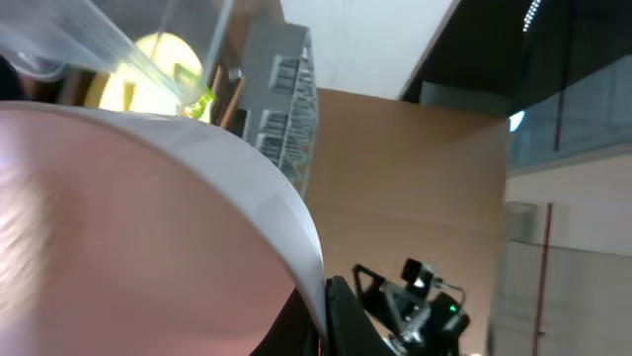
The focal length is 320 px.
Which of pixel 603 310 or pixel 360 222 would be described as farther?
pixel 603 310

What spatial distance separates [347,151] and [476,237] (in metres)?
0.525

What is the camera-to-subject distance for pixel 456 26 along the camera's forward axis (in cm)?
71.3

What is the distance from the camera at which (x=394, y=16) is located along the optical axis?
0.684 m

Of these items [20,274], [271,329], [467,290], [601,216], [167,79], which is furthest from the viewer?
[601,216]

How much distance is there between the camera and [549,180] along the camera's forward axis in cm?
189.5

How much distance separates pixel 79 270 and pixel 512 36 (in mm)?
906

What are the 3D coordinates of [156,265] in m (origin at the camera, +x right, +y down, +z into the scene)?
(-0.068, 0.036, 0.134)

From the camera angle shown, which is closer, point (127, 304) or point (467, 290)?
point (127, 304)

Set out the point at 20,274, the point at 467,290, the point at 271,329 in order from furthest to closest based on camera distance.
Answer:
the point at 467,290
the point at 20,274
the point at 271,329

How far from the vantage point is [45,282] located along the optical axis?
113mm

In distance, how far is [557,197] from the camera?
6.297 ft

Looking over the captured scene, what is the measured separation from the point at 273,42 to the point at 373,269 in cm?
81.3

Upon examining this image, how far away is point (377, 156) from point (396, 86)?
239mm

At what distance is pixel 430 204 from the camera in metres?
1.090

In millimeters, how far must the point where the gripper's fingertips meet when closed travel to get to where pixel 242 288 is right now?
47

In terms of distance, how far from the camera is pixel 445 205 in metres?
1.087

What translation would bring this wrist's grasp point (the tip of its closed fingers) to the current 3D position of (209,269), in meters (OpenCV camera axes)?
(-0.044, 0.004, 0.039)

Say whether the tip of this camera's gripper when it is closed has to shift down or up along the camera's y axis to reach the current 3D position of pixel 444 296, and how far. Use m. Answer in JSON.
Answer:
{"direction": "down", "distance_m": 0.180}

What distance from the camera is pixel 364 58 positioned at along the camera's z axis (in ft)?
2.859

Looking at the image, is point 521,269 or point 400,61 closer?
point 400,61

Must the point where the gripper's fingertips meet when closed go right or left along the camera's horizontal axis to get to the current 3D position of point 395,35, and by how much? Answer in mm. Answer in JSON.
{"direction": "right", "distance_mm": 182}

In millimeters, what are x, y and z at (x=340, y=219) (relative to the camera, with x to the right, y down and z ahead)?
(75, 138, 1102)

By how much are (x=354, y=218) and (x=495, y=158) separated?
522 mm

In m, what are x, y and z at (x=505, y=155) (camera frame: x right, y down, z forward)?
(0.637, -0.078, 1.086)

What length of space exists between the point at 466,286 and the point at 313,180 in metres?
0.626

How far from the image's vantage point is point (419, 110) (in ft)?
3.635
